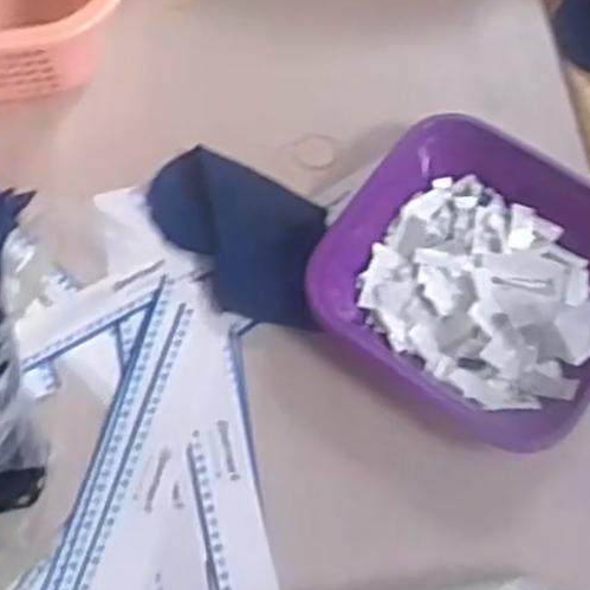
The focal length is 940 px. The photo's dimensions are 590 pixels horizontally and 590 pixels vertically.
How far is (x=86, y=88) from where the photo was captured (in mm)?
688

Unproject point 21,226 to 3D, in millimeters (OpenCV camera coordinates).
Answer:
(-185, -47, 626)

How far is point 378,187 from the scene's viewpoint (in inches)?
24.83

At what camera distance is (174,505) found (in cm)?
57.8

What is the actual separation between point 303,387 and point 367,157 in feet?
0.582

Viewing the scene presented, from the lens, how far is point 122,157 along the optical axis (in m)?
0.665

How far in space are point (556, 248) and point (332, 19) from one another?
0.254 meters

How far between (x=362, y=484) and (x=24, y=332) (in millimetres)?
234

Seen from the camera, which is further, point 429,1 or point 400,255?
point 429,1

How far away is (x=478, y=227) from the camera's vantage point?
64.0 cm

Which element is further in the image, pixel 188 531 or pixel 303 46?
pixel 303 46

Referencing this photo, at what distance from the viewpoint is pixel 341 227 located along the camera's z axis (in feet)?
2.022

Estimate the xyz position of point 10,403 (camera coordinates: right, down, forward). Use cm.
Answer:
(-15.9, 6.0, 52.6)

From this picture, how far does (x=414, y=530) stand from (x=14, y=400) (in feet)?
0.803

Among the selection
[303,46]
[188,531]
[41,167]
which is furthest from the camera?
[303,46]

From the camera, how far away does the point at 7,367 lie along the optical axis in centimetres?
52.4

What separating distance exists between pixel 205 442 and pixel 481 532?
17.0 centimetres

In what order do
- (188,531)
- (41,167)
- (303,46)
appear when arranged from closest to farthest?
(188,531) → (41,167) → (303,46)

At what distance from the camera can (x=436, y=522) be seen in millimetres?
576

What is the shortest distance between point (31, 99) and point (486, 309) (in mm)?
358

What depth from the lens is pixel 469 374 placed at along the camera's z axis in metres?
0.598

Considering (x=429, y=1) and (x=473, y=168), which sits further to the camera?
(x=429, y=1)

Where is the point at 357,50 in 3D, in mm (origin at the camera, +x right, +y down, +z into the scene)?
(49, -192, 721)
